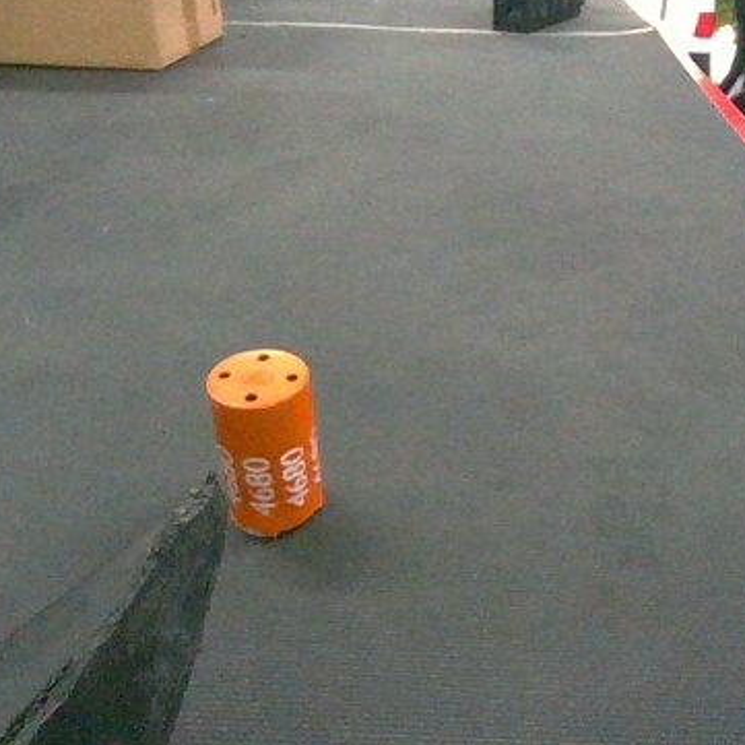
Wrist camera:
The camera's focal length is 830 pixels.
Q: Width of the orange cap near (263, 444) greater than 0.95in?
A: Yep.
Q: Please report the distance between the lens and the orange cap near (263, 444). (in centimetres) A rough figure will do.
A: 36cm.
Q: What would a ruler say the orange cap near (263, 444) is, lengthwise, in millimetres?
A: 88mm.
